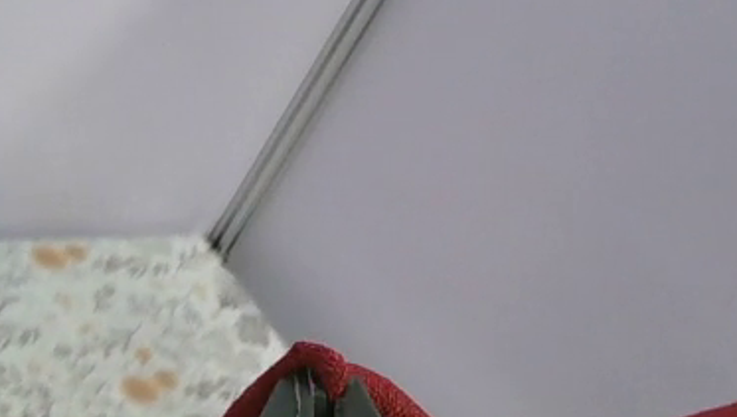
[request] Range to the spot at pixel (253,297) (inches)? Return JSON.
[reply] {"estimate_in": 46.5}
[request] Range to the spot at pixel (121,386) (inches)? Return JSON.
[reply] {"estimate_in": 33.6}
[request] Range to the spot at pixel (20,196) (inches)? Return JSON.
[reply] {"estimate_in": 36.1}
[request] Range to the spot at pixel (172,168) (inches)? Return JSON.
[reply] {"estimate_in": 41.4}
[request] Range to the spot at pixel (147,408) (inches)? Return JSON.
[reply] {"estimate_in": 33.5}
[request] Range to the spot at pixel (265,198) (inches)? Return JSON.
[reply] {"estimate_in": 46.4}
